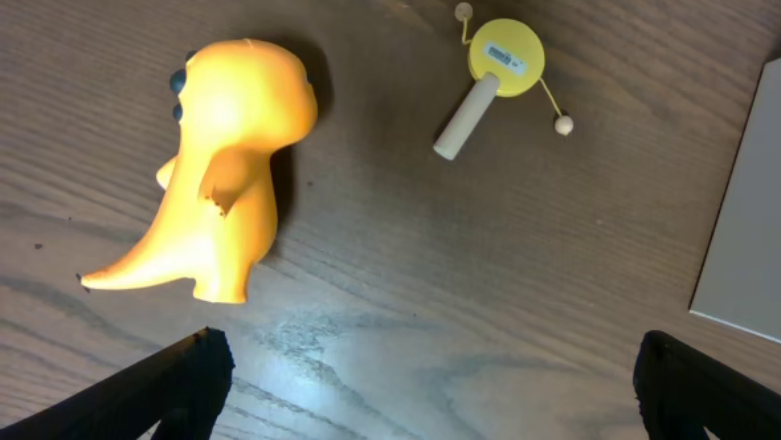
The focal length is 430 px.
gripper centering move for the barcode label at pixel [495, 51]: 4.4 cm to the right and 3.8 cm up
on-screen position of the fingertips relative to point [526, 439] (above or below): above
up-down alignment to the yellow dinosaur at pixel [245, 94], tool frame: 2.7 cm up
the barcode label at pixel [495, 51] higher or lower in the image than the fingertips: higher
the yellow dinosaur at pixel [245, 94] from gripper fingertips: 17.0 cm
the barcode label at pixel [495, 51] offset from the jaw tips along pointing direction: 21.8 cm
